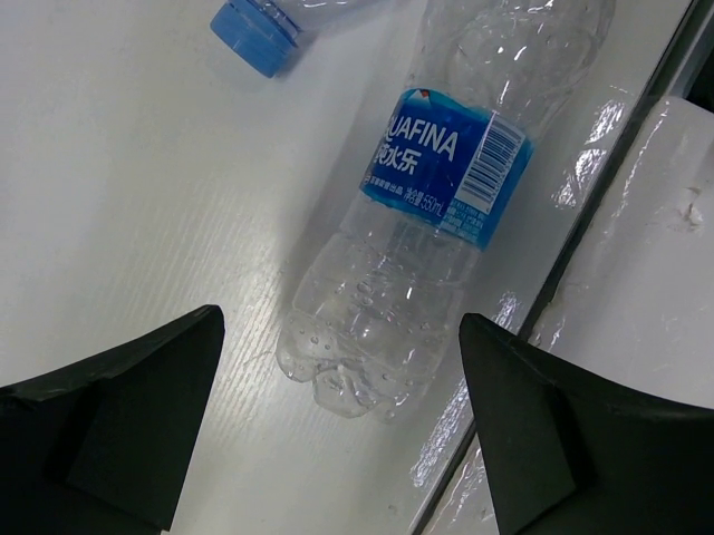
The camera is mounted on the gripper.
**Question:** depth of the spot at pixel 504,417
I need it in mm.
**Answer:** 105 mm

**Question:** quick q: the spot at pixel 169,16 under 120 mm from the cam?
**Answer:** No

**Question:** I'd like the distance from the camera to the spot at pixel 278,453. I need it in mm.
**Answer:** 231 mm

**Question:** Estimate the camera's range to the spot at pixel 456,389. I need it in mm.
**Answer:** 223 mm

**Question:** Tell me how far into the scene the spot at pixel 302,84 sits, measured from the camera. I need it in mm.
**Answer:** 205 mm

